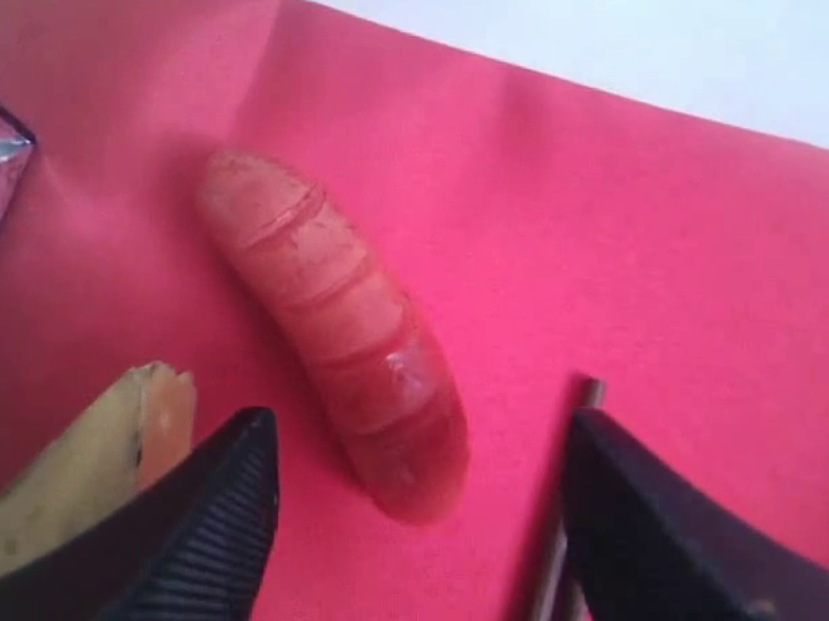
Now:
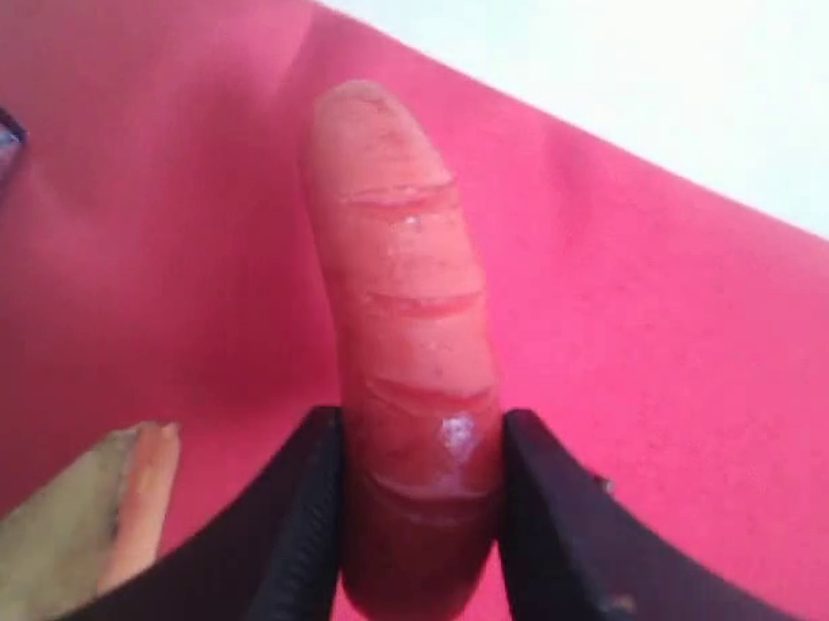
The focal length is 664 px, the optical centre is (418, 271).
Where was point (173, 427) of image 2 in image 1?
[186, 374]
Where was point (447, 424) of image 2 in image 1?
moved
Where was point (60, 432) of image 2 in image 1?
[88, 394]
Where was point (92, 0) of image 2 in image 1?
[84, 15]
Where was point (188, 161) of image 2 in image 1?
[180, 146]
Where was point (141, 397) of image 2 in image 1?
[157, 357]
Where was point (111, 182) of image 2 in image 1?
[114, 172]
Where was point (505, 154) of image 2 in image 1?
[465, 109]
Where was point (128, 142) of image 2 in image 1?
[126, 135]
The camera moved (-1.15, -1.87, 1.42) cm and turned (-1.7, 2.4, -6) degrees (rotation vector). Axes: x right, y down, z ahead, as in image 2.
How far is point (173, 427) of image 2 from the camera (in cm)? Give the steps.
In image 1: (186, 374)
Lens distortion: small
Corrected for the turn = (186, 374) rotated by (1.7, -2.4, 6) degrees = (147, 329)
Disparity in y = 329 − 427 = -98 px
Pixels from centre = 329 − 271 = 58 px
Depth = (focal length × move down − pixels from centre × move ahead) / disparity = (664 × (-1.87) − 58 × 1.42) / (-98) = (-1241.68 − 82.36) / (-98) = -1324.04 / (-98) = 13.5 cm
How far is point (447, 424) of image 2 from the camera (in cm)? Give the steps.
In image 1: it moved, so can't triangulate
Estimated depth ≈ 9.5 cm
